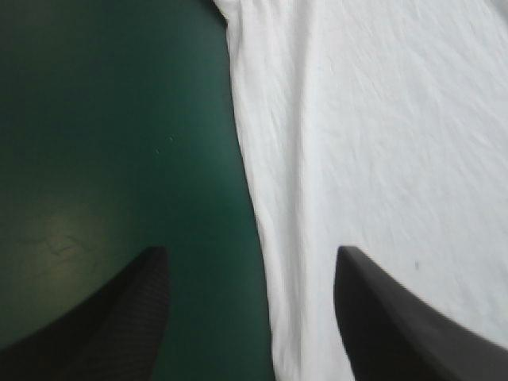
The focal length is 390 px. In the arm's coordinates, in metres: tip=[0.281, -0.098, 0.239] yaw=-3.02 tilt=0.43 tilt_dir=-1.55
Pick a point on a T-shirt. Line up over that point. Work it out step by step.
T-shirt: at (373, 142)
Going straight down, the gripper lands at: (243, 230)
Gap right in the picture: about 0.096 m
Gap up in the picture: about 0.061 m
Picture right, in the arm's axes = (cos(yaw), sin(yaw)) = (cos(-3.02), sin(-3.02)) = (-0.993, -0.121)
Picture up, in the arm's axes = (-sin(yaw), cos(yaw)) = (0.121, -0.993)
Move = gap right * picture right + gap up * picture up = 0.096 * (-0.993, -0.121) + 0.061 * (0.121, -0.993) = (-0.088, -0.072) m
Target = tip + move = (0.281, -0.098) + (-0.088, -0.072) = (0.193, -0.170) m
Distance to move = sqrt((-0.088)^2 + (-0.072)^2) = 0.114 m
Already lined up (within 0.02 m)? 0.114 >= 0.02, so no
